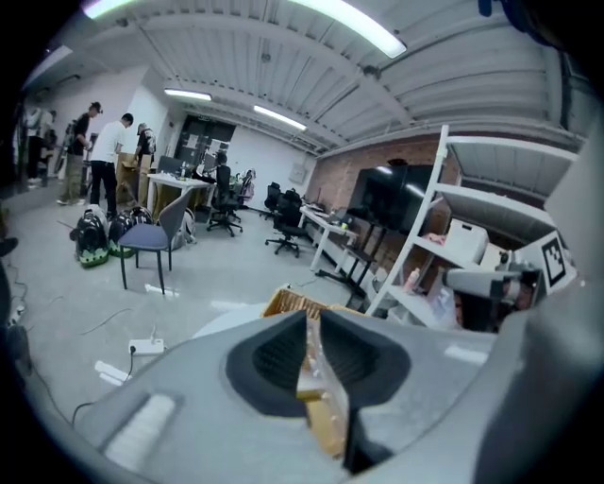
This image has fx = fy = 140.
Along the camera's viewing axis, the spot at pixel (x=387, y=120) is 180.7 cm out.
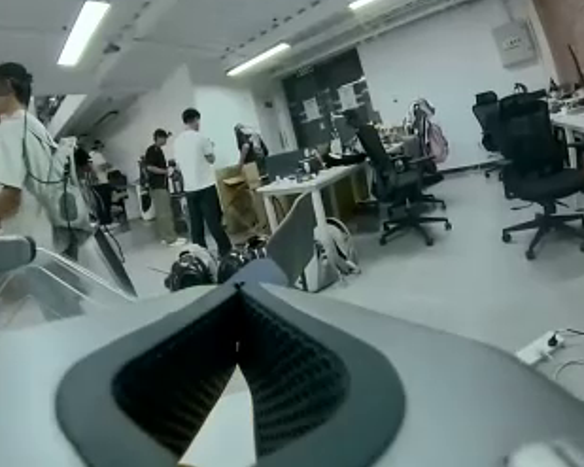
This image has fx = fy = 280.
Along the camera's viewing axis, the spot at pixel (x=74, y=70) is 271.8 cm out.
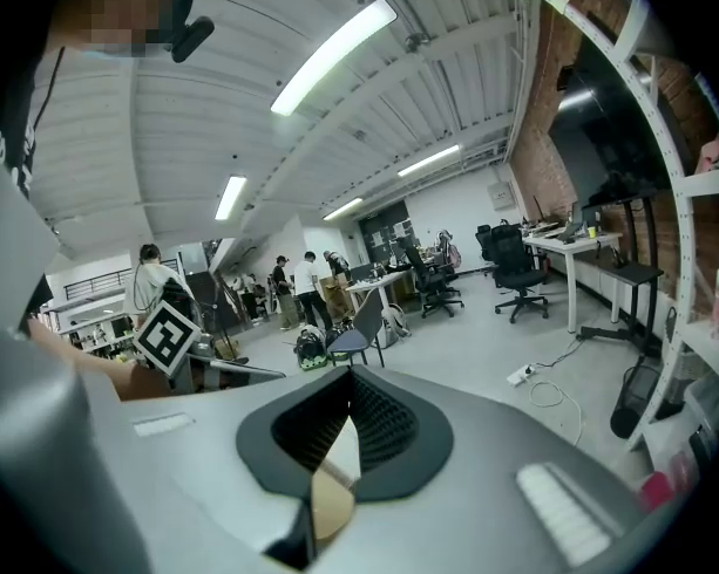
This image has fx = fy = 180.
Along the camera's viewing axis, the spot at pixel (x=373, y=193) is 406.4 cm out.
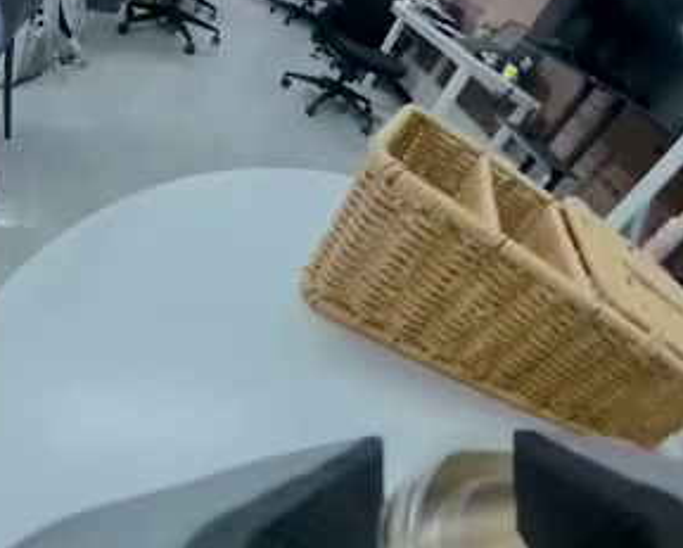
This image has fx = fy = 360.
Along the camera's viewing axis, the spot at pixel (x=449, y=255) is 14.4 cm out.
